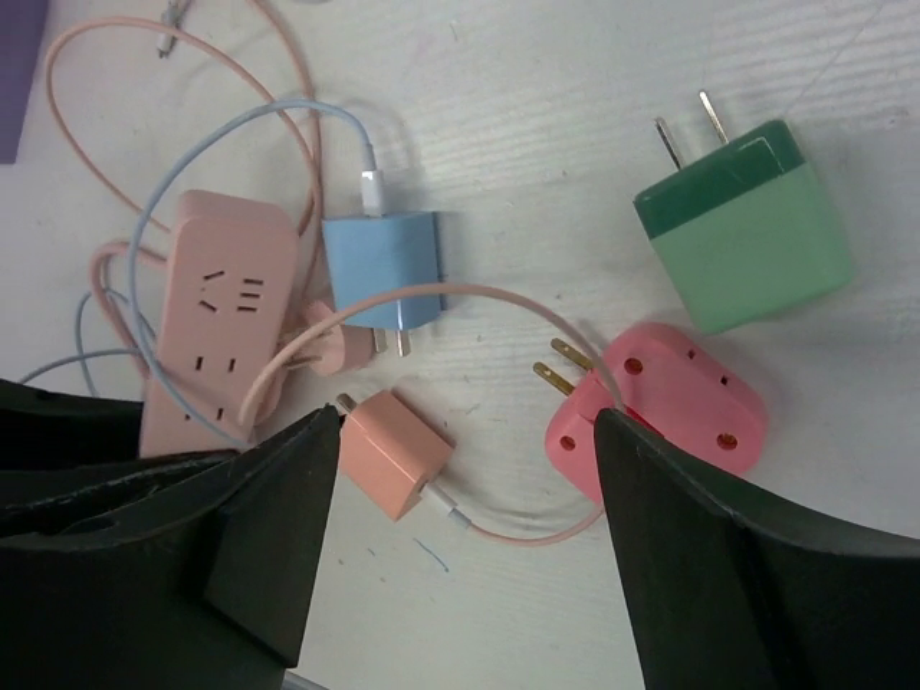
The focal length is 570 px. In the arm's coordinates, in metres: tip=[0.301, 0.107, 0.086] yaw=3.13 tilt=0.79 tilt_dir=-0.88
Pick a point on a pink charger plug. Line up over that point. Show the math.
Pink charger plug: at (679, 391)
Going straight down, the gripper lands at: (573, 354)
Error right in the image: about 0.041 m
Error up in the image: about -0.002 m
Image right, in the arm's axes = (cos(yaw), sin(yaw)) = (cos(3.13), sin(3.13)) = (-1.000, 0.012)
Image up, in the arm's axes = (-sin(yaw), cos(yaw)) = (-0.012, -1.000)
Move = error right * image right + error up * image up = 0.041 * (-1.000, 0.012) + (-0.002) * (-0.012, -1.000) = (-0.041, 0.002) m
Goal = tip + move = (0.301, 0.107) + (-0.041, 0.002) = (0.260, 0.109) m
Length of the move = sqrt((-0.041)^2 + 0.002^2) = 0.041 m
Already lined up (within 0.02 m)? 0.041 >= 0.02, so no
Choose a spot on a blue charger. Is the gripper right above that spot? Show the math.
Blue charger: at (388, 252)
Going straight down, the gripper lands at: (573, 354)
Error right in the image: about -0.063 m
Error up in the image: about 0.035 m
Image right, in the arm's axes = (cos(yaw), sin(yaw)) = (cos(3.13), sin(3.13)) = (-1.000, 0.012)
Image up, in the arm's axes = (-sin(yaw), cos(yaw)) = (-0.012, -1.000)
Move = error right * image right + error up * image up = -0.063 * (-1.000, 0.012) + 0.035 * (-0.012, -1.000) = (0.063, -0.036) m
Goal = tip + move = (0.301, 0.107) + (0.063, -0.036) = (0.364, 0.071) m
Length of the move = sqrt(0.063^2 + (-0.036)^2) = 0.073 m
Lined up (within 0.02 m)? 0.073 >= 0.02, so no
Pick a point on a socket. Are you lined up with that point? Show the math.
Socket: at (232, 266)
Going straight down, the gripper lands at: (573, 354)
Error right in the image: about -0.112 m
Error up in the image: about 0.030 m
Image right, in the arm's axes = (cos(yaw), sin(yaw)) = (cos(3.13), sin(3.13)) = (-1.000, 0.012)
Image up, in the arm's axes = (-sin(yaw), cos(yaw)) = (-0.012, -1.000)
Move = error right * image right + error up * image up = -0.112 * (-1.000, 0.012) + 0.030 * (-0.012, -1.000) = (0.112, -0.031) m
Goal = tip + move = (0.301, 0.107) + (0.112, -0.031) = (0.413, 0.076) m
Length of the move = sqrt(0.112^2 + (-0.031)^2) = 0.116 m
Lined up (within 0.02 m)? 0.116 >= 0.02, so no
